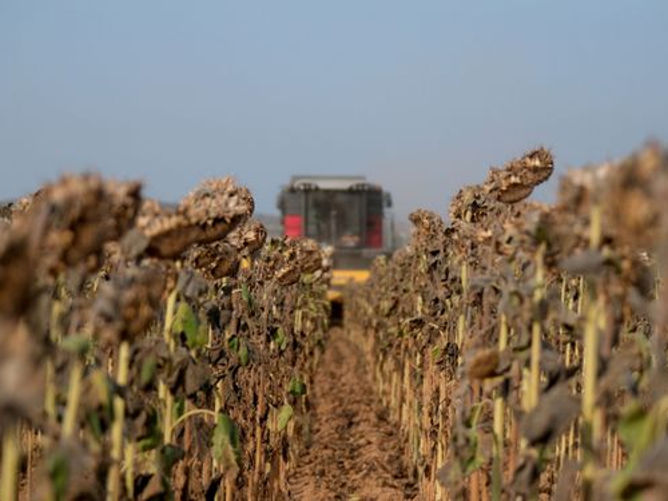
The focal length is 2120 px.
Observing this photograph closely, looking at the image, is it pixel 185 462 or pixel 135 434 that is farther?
pixel 185 462

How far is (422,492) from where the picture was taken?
1637 cm

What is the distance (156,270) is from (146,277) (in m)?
0.70

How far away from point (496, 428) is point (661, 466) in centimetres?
369

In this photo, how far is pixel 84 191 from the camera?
19.4 ft

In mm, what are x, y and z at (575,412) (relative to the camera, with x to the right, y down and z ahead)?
(790, 529, 6923)

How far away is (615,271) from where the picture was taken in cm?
661

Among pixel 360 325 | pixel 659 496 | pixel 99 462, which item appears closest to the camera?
pixel 659 496

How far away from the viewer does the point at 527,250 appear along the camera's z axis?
7896 millimetres

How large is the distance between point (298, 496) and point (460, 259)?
235 inches

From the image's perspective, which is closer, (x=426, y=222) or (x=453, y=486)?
(x=453, y=486)

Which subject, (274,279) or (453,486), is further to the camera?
(274,279)

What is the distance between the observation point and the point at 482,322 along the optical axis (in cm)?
1042

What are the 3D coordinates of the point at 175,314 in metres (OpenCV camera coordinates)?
(-0.64, 0.26, 8.62)

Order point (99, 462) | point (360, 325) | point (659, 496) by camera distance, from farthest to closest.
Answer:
point (360, 325) > point (99, 462) > point (659, 496)

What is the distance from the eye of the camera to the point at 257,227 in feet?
46.7

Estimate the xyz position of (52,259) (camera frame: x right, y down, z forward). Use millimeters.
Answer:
(-784, 26, 5906)

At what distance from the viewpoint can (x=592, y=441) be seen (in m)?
6.54

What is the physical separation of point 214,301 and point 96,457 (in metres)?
6.20

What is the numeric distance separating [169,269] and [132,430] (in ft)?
3.62

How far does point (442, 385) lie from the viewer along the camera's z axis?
14.6 metres

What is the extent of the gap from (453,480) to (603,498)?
10.0 ft

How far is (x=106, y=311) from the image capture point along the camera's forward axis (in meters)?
6.60
